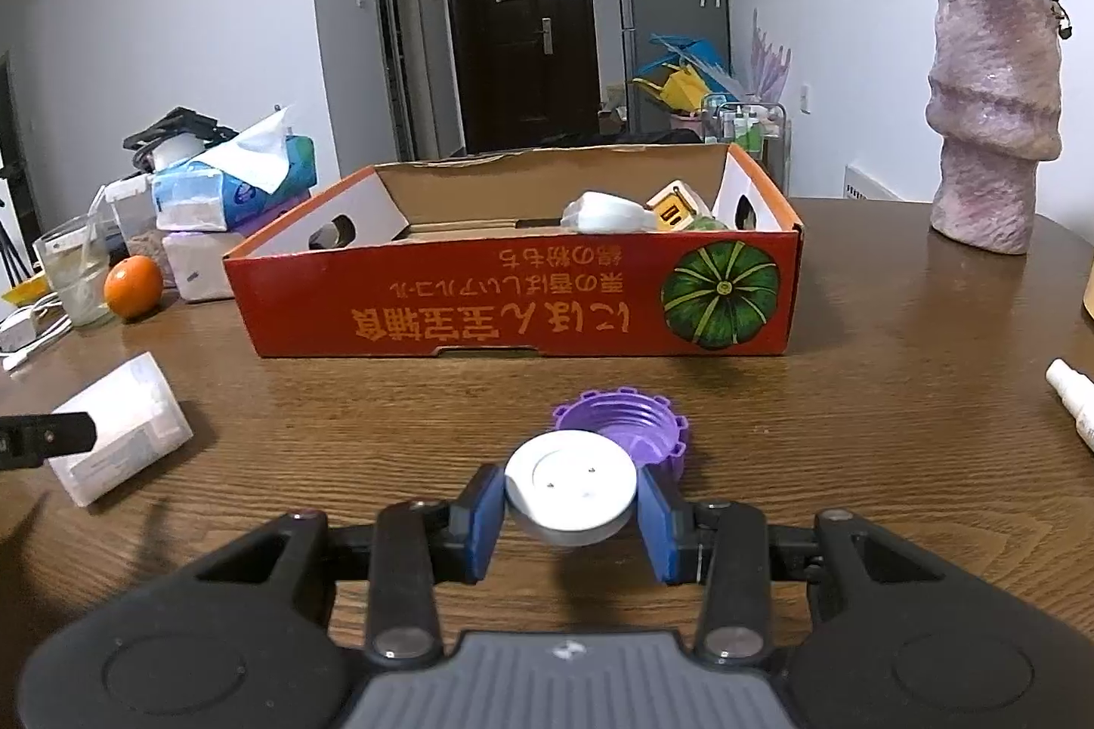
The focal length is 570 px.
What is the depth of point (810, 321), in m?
0.318
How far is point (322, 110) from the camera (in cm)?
240.8
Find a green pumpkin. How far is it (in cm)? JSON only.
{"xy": [722, 294], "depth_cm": 27.1}
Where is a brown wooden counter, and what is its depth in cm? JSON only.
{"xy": [871, 403], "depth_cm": 24.6}
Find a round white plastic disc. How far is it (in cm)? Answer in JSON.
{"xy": [571, 479], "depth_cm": 13.5}
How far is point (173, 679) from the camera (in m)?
0.041
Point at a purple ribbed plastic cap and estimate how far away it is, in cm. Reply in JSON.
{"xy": [630, 422], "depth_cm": 22.6}
